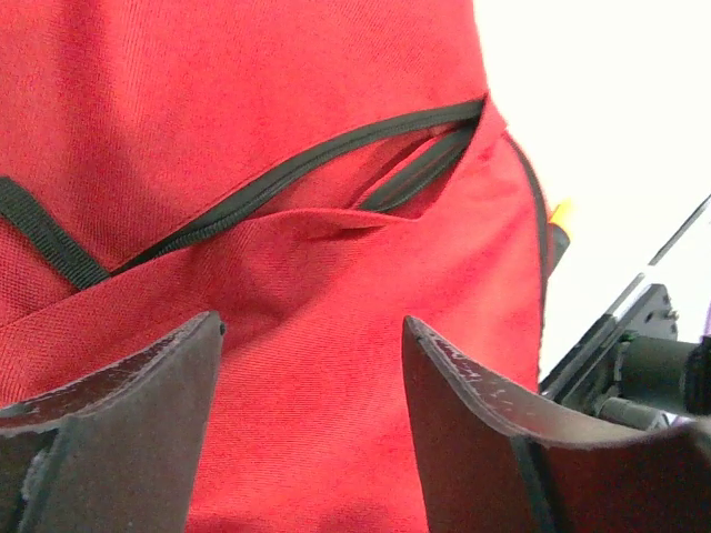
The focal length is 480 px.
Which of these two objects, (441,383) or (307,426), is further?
(307,426)

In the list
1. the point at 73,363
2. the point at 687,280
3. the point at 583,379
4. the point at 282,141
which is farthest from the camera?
the point at 687,280

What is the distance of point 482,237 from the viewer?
0.259 meters

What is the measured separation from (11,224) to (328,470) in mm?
173

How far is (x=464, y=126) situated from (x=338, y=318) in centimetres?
10.5

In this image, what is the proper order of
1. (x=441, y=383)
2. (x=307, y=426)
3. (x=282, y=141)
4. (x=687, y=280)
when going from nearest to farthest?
1. (x=441, y=383)
2. (x=282, y=141)
3. (x=307, y=426)
4. (x=687, y=280)

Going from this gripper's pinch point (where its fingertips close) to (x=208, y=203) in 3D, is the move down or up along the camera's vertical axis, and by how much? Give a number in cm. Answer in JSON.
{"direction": "up", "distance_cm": 4.3}

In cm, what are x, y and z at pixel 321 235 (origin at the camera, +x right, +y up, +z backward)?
(-1.5, 1.3, -20.2)

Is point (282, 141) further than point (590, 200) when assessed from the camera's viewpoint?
No

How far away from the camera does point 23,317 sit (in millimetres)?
160

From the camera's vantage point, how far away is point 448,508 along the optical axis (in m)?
0.089

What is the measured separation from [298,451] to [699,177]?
0.559m

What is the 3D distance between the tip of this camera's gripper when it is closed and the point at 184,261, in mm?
63

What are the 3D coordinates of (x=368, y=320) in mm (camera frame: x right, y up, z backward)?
(6, -26, -234)

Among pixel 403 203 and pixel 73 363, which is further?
pixel 403 203

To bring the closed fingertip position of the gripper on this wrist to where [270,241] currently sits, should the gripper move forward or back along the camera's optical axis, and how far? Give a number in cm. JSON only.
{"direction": "forward", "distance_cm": 4.0}

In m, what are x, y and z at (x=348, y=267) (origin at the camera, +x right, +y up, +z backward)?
(-0.004, 0.000, -0.218)

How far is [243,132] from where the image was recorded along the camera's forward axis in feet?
0.623

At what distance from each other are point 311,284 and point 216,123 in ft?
0.253

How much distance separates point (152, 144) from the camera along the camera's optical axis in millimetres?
172

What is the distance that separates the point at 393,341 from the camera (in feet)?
0.807

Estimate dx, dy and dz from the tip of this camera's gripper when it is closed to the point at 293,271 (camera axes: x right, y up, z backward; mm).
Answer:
(-12, 16, -53)

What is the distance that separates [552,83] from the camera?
1.322 ft

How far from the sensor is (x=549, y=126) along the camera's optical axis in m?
0.401

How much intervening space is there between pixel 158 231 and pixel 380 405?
0.142 metres

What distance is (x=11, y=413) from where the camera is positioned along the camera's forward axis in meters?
0.070

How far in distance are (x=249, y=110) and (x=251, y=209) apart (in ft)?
0.132
